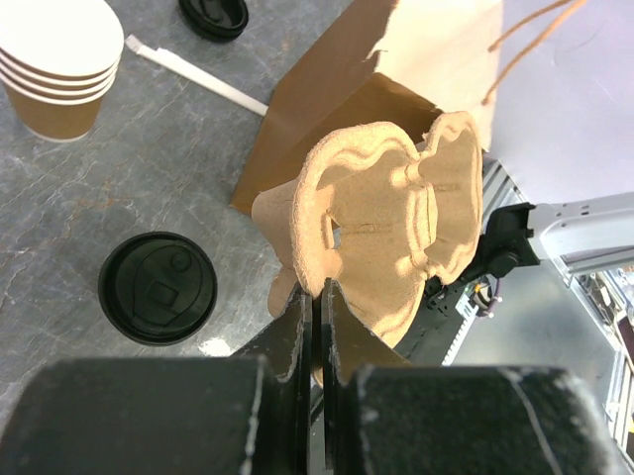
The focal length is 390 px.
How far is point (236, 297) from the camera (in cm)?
43.1
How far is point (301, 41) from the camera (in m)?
0.609
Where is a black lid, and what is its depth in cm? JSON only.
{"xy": [157, 279], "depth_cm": 28.9}
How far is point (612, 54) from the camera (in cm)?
61.5
